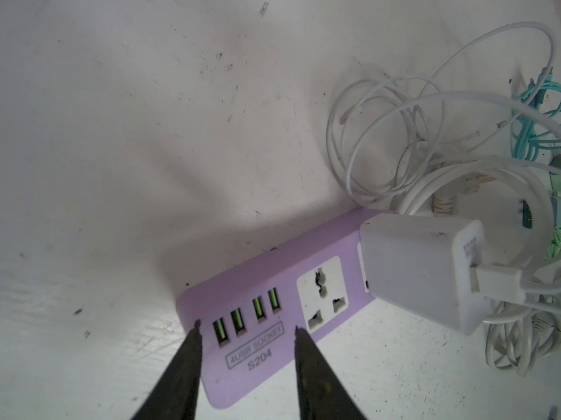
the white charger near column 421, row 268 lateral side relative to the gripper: right
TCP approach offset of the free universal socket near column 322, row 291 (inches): 2
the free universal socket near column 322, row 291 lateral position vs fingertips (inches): 2 to the right
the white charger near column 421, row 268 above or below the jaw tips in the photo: above
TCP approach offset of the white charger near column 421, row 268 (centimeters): 3
